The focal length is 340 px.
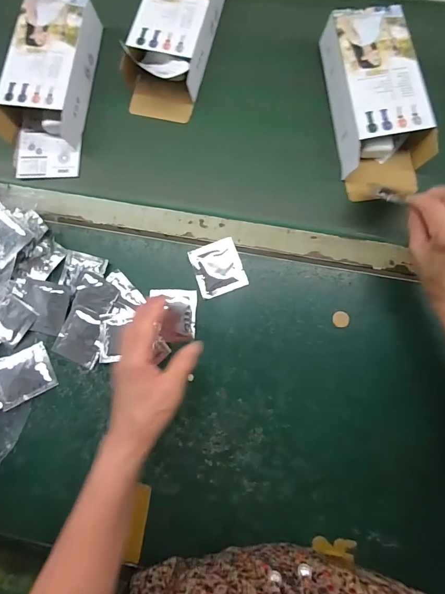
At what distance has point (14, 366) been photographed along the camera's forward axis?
44.9 centimetres

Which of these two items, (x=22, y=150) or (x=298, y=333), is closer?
(x=298, y=333)

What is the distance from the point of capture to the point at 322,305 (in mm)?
448

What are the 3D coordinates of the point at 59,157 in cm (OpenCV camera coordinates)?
(-24.8, -21.3, 50.3)

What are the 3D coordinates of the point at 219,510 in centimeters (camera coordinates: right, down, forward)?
(-0.3, 25.6, 42.2)

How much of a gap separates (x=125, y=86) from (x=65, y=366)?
0.421 meters

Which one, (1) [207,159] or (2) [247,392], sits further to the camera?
(1) [207,159]

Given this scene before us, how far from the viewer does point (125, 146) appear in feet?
1.646

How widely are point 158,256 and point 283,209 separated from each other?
204 mm

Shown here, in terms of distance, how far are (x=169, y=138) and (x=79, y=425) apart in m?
0.429

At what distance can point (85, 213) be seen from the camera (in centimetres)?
48.8

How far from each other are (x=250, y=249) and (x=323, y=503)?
33.3cm

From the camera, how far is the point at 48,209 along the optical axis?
471 millimetres

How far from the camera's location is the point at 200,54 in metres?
0.480

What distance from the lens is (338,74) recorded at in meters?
0.448

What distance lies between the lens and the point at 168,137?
51.1 cm

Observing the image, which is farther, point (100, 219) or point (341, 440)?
point (100, 219)

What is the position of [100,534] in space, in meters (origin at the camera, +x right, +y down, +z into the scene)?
(-0.113, 0.218, 0.324)

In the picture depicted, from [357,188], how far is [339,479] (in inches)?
15.04

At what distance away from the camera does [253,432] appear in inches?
17.08

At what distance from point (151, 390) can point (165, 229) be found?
0.232 m
